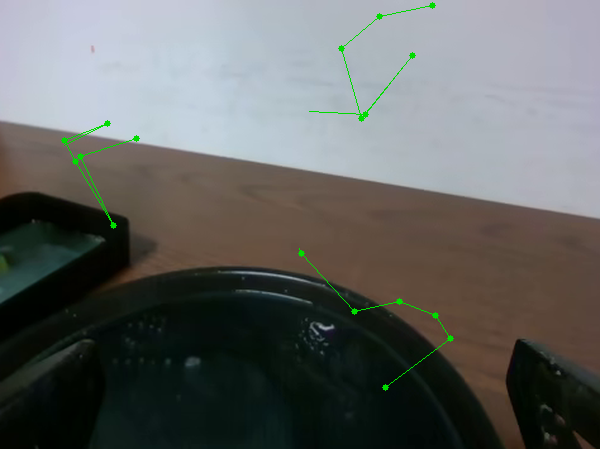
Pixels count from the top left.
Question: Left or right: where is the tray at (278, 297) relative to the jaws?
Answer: left

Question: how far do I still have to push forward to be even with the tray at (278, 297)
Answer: 23.9 cm

